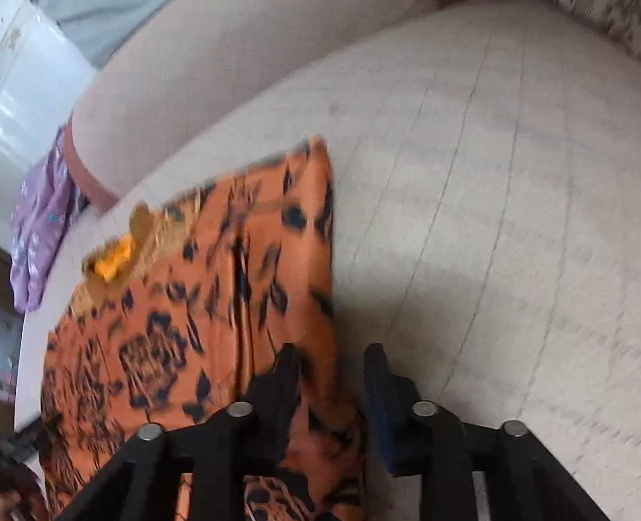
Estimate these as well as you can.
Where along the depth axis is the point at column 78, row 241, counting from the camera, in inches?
21.2 in
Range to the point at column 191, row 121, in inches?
15.4 in
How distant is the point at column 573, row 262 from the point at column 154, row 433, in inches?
7.7 in
